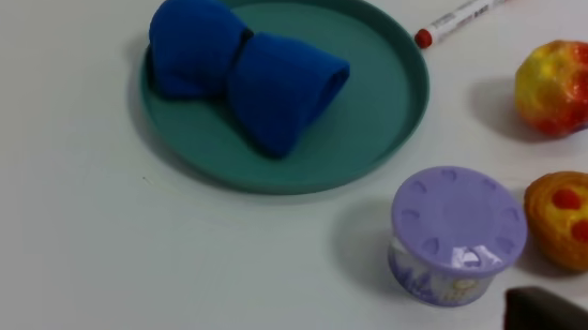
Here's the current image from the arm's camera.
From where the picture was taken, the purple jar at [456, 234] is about 37cm away.
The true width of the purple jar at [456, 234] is 9cm.
